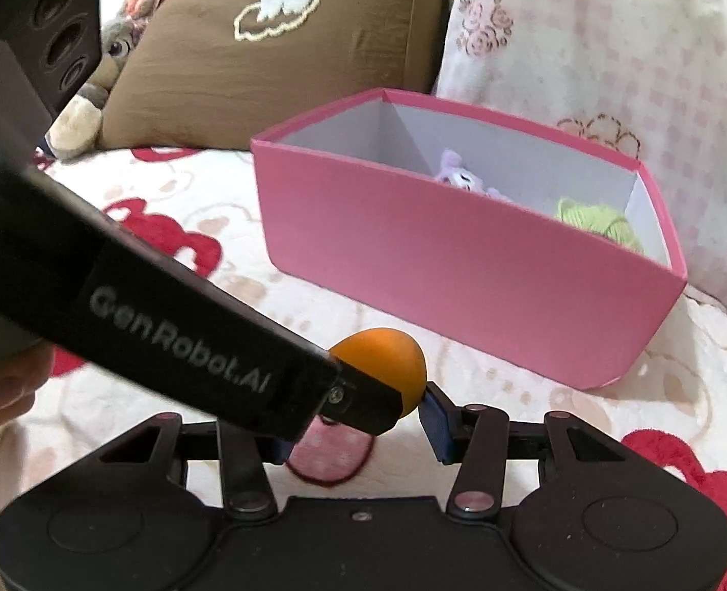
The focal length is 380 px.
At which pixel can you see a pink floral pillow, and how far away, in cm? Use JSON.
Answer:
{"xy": [593, 55], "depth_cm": 26.2}

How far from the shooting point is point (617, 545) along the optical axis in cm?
3.7

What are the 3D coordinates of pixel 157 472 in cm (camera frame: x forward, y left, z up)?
(5.9, 3.9, -3.3)

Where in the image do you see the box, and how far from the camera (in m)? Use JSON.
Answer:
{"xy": [466, 279], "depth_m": 0.220}

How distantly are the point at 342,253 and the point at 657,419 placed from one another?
252mm

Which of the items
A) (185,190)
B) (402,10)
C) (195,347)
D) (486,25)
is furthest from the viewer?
(185,190)

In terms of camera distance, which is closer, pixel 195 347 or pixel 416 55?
pixel 195 347

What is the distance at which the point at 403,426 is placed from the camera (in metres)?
0.205

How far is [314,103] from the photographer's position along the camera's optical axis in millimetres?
406

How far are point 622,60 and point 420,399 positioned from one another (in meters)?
0.367

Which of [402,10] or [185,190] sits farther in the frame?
[185,190]

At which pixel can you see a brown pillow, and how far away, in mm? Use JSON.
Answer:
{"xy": [262, 55], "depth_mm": 405}

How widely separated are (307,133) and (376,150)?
0.137 m

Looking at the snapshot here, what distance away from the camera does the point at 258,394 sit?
63 mm

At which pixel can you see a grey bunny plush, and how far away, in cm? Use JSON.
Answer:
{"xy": [109, 55], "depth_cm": 54.1}

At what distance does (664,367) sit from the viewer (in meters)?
0.224

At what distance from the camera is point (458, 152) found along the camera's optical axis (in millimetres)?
371

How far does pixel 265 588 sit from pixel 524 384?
0.740 feet

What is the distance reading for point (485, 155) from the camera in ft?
1.172

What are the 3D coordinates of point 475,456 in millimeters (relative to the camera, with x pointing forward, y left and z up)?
(72, -24, -34)

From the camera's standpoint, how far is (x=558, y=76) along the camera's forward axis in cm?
29.1
